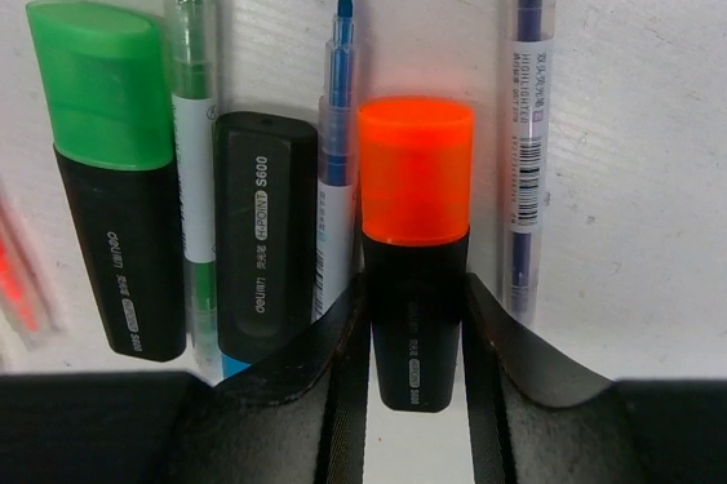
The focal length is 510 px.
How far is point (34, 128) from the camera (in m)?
0.127
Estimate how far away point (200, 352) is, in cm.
16.1
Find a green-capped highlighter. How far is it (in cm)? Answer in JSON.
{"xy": [98, 52], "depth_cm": 10.2}
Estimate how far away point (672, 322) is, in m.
0.157
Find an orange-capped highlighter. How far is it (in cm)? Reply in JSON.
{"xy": [415, 137], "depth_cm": 10.8}
